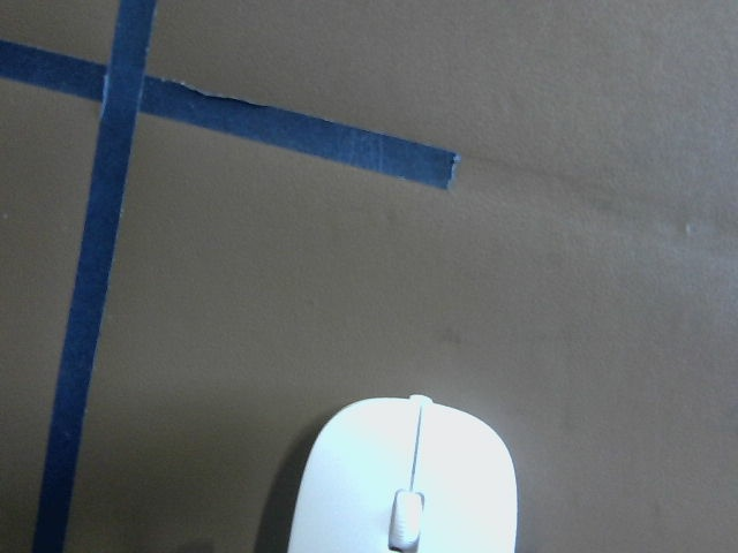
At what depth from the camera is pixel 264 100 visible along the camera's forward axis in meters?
0.15

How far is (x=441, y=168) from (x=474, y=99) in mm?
20

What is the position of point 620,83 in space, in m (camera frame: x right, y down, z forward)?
(0.066, -0.051, 0.140)

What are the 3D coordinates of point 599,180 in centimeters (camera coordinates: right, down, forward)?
(6.1, -2.7, 14.3)

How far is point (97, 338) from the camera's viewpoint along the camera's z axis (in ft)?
0.53

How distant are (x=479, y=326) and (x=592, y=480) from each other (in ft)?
0.18

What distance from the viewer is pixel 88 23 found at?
0.483 feet

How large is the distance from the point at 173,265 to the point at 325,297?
0.04 metres

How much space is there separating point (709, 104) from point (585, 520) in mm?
121

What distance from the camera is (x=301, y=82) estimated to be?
145 millimetres

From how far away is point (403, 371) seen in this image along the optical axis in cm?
15.5

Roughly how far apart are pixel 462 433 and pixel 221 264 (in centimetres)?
8.1

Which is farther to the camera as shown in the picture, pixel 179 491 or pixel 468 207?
pixel 179 491

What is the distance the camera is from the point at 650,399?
0.15 m

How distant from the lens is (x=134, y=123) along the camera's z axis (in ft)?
0.49

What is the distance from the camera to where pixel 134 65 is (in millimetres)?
149

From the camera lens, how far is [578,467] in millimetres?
155

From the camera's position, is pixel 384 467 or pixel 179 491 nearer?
pixel 384 467

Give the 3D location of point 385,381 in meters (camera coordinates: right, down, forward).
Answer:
(0.005, 0.030, 0.156)

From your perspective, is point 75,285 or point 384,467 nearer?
point 384,467

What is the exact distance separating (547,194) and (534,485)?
3.33 inches
